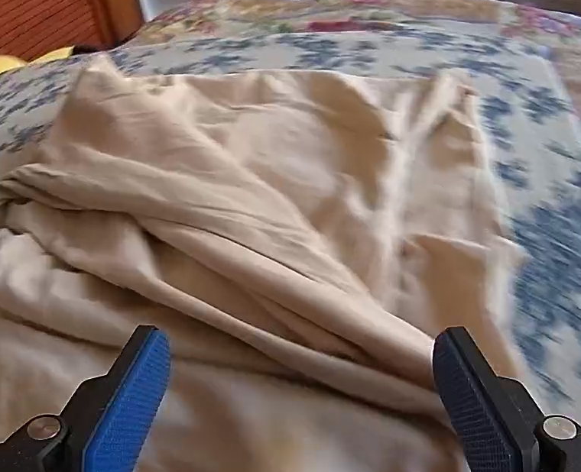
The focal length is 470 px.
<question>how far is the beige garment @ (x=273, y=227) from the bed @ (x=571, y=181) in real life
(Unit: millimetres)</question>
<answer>175 millimetres.</answer>
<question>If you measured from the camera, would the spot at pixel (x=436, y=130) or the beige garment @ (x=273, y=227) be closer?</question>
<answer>The beige garment @ (x=273, y=227).</answer>
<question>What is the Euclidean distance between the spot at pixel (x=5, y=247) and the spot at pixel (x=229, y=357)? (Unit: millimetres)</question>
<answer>141 millimetres.</answer>
